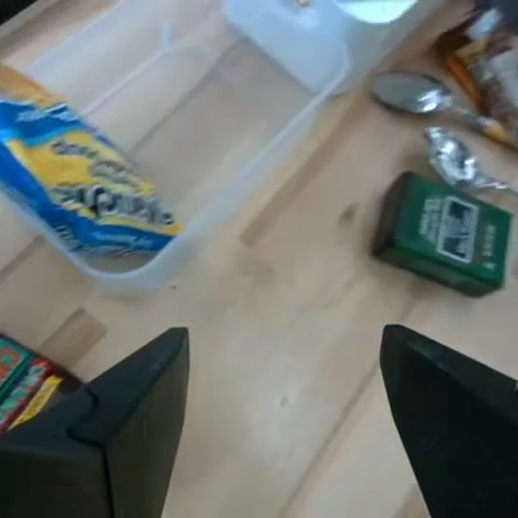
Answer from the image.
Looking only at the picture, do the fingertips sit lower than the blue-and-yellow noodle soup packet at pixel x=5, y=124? Yes.
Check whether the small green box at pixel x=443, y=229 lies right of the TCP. yes
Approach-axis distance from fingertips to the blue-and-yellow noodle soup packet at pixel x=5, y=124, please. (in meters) Roughly 0.089 meters ahead of the tips.
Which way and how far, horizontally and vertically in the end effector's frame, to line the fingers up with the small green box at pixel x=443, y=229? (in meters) Shift 0.118 meters right and 0.026 meters down.
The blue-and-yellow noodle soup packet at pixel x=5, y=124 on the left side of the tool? yes
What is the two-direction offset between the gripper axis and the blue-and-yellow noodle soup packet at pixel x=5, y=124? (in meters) You'd move 0.103 meters left and 0.045 meters up.
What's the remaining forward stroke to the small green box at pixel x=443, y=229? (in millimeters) 193 millimeters along the approach axis.
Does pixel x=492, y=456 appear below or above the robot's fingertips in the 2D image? In the 2D image, pixel x=492, y=456 is below the robot's fingertips.
